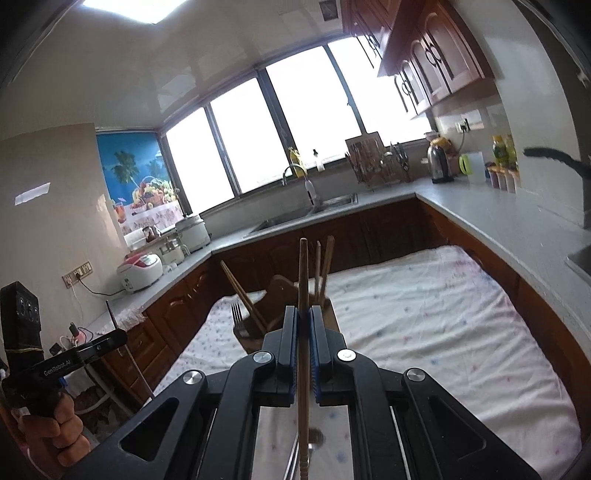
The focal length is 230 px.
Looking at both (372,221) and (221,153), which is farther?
(221,153)

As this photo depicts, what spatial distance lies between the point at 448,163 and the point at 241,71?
6.497 ft

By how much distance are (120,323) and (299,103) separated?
2099 millimetres

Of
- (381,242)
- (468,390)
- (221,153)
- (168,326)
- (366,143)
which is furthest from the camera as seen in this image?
(221,153)

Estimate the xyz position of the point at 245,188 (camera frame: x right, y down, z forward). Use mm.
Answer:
(-542, -639, 2153)

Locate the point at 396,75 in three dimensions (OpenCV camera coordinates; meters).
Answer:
(0.727, -1.334, 1.203)

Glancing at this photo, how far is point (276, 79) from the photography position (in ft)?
5.456

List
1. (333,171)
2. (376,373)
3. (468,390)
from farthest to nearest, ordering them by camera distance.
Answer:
(333,171)
(468,390)
(376,373)

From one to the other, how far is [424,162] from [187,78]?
81.98 inches

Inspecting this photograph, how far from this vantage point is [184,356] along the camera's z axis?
52.5cm

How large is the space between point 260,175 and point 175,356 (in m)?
1.705

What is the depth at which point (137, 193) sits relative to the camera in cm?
169.2

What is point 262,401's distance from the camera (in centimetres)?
6.2

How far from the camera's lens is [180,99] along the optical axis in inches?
66.29

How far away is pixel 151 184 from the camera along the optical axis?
1.875 meters

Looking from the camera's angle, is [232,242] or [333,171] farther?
[333,171]

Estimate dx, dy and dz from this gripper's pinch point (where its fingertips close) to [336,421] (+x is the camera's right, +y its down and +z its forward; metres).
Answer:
(0.051, 0.206, 0.131)

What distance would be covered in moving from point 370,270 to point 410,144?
4.731ft

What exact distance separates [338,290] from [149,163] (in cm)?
234.9

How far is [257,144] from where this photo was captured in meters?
1.954

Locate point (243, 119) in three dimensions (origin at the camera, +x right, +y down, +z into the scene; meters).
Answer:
(-0.546, -1.292, 1.882)

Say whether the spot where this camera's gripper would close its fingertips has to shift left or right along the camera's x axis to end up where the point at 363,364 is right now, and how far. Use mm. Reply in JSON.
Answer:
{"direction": "right", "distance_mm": 21}

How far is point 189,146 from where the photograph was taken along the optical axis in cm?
207.1

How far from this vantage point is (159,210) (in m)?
1.946

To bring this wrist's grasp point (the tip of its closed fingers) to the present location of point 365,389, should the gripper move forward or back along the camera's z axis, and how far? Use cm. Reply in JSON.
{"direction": "back", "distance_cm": 7.2}

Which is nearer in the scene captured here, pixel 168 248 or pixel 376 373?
pixel 376 373

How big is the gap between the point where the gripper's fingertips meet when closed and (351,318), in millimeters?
377
